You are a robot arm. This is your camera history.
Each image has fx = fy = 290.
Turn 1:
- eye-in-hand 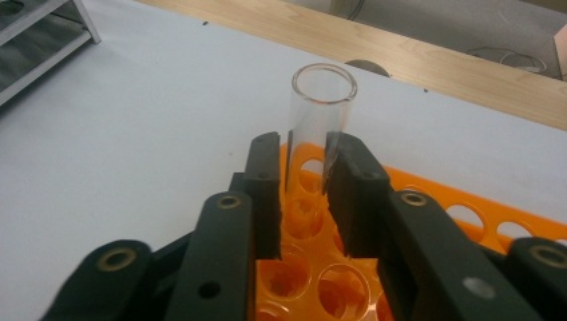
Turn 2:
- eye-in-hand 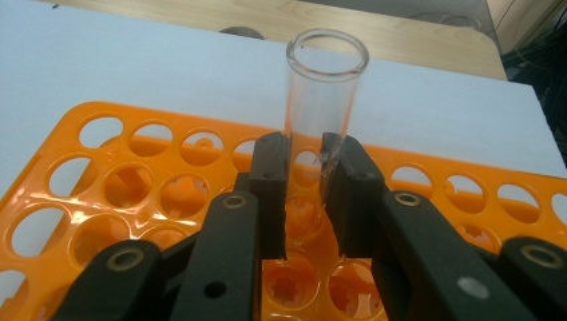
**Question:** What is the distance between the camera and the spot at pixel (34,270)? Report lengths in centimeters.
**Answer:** 9.5 centimeters

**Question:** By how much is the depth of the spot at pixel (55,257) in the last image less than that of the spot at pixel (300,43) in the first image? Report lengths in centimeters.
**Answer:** 19.4 centimeters

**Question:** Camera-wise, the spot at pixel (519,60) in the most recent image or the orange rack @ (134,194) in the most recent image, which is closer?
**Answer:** the orange rack @ (134,194) in the most recent image

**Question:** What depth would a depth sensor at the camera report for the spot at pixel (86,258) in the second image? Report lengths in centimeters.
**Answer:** 10.1 centimeters

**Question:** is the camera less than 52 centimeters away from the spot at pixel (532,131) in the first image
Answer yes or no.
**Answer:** yes

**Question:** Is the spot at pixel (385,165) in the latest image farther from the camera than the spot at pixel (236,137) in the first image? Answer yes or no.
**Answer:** no

